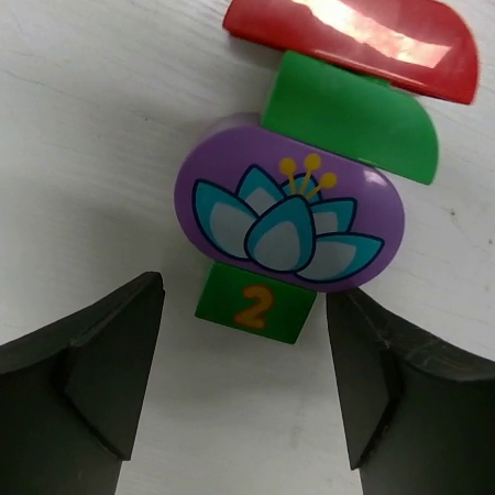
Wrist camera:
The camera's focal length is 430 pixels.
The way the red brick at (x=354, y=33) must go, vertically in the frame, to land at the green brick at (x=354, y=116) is down.
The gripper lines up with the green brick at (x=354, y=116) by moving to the right.
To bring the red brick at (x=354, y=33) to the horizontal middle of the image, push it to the left.
